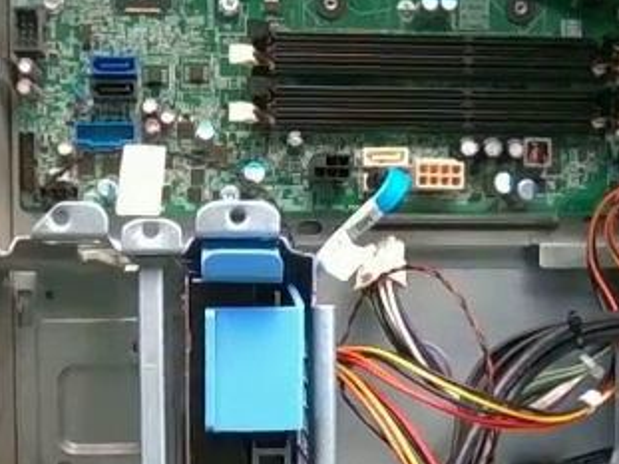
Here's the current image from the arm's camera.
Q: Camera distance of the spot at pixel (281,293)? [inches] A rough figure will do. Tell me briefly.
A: The depth of the spot at pixel (281,293) is 7 inches.
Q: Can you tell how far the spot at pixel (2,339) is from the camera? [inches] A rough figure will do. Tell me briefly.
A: The depth of the spot at pixel (2,339) is 11 inches.
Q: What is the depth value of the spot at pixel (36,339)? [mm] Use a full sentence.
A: Relative to the camera, the spot at pixel (36,339) sits at a depth of 305 millimeters.
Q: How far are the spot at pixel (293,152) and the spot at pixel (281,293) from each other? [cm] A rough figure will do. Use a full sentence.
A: The Euclidean distance from the spot at pixel (293,152) to the spot at pixel (281,293) measures 14 centimeters.
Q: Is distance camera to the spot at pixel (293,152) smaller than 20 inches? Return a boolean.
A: true
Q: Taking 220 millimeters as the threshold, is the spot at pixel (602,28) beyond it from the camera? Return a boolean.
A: true
